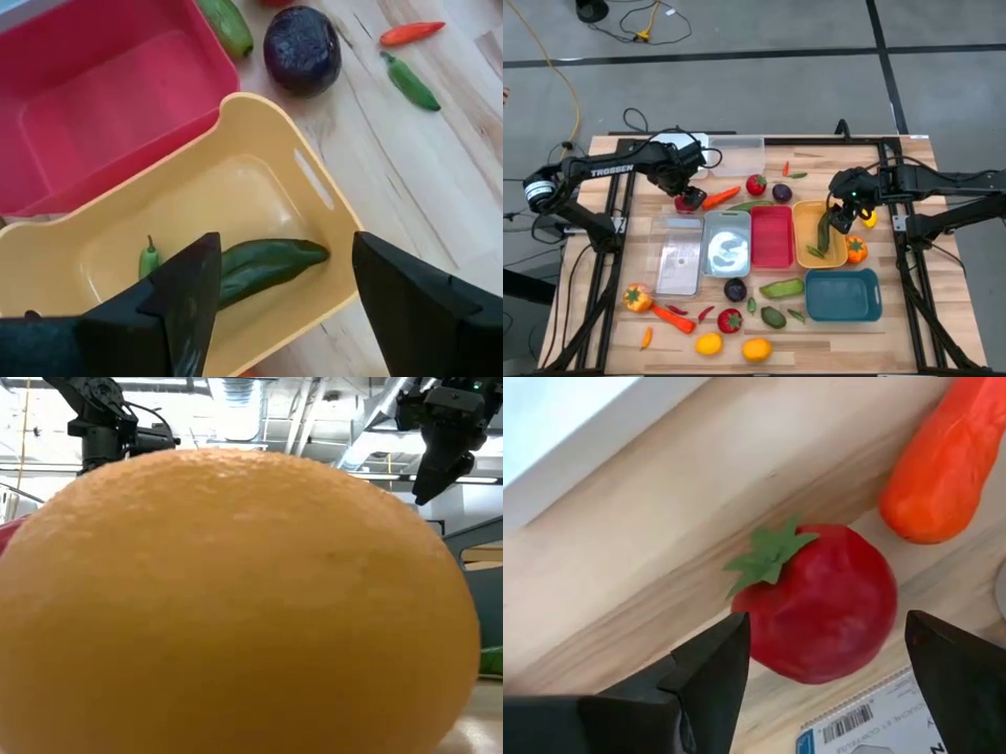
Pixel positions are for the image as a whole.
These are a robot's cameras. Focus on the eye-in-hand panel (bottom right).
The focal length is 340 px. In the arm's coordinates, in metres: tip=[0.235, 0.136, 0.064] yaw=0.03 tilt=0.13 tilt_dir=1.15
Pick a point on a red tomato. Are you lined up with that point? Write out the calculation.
Red tomato: at (820, 603)
Spot straight below the gripper: (822, 612)
Offset right in the image ~ -0.001 m
Offset up in the image ~ 0.003 m
Image right, in the arm's axes = (cos(yaw), sin(yaw)) = (cos(0.03), sin(0.03)) = (1.000, 0.030)
Image up, in the arm's axes = (-sin(yaw), cos(yaw)) = (-0.030, 1.000)
Move = offset right * image right + offset up * image up = -0.001 * (1.000, 0.030) + 0.003 * (-0.030, 1.000) = (-0.001, 0.003) m
New position = tip + move = (0.235, 0.136) + (-0.001, 0.003) = (0.234, 0.139) m
Length of the move = sqrt((-0.001)**2 + 0.003**2) = 0.003 m
Lined up (within 0.02 m)? 0.003 < 0.02, so yes
